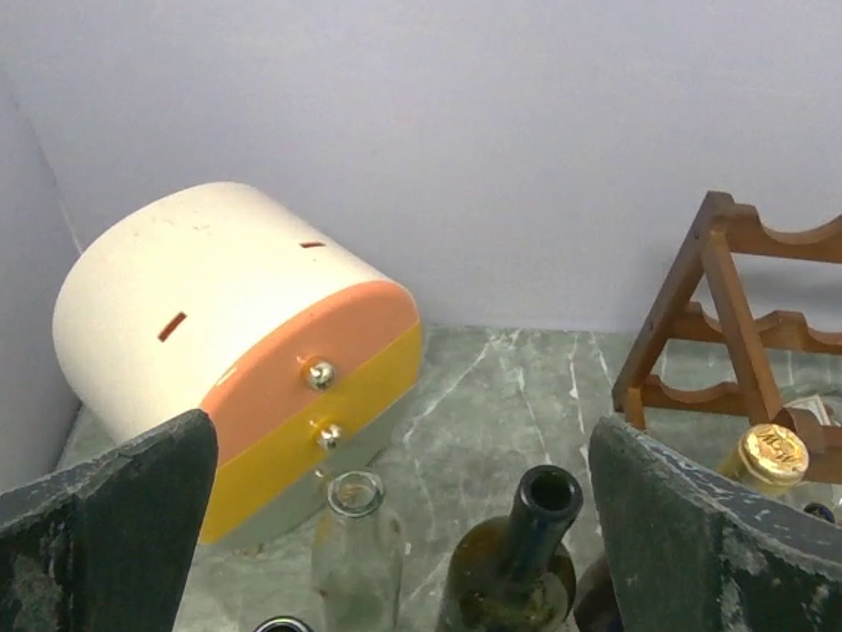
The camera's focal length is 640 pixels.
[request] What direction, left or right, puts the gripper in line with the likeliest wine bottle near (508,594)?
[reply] Confirmed: right.
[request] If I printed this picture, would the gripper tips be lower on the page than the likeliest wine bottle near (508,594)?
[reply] No.
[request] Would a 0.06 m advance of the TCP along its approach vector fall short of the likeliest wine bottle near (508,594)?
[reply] No.
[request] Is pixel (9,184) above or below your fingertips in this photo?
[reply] In the photo, pixel (9,184) is above the fingertips.
